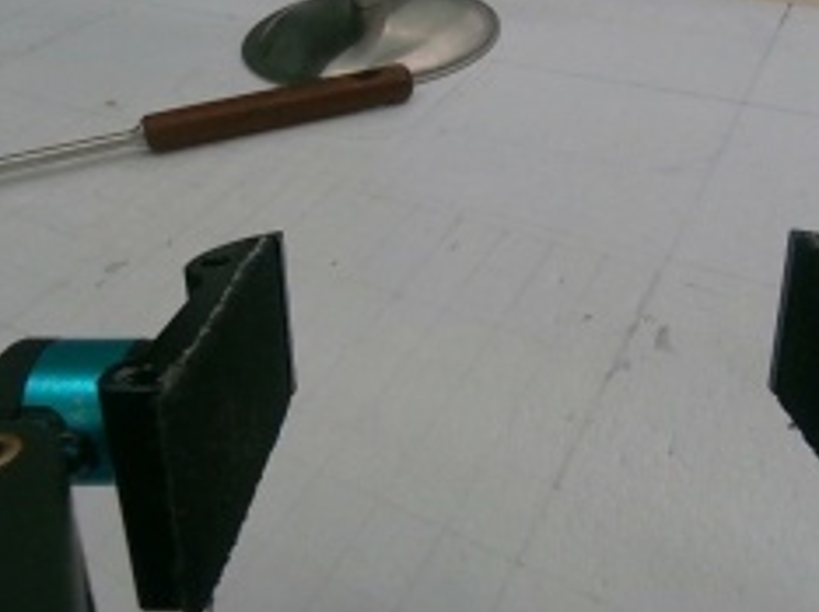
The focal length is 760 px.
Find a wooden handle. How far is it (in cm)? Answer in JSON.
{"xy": [180, 127], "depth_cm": 34.3}
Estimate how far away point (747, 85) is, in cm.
36.7
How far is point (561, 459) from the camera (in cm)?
20.8
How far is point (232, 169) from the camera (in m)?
0.335
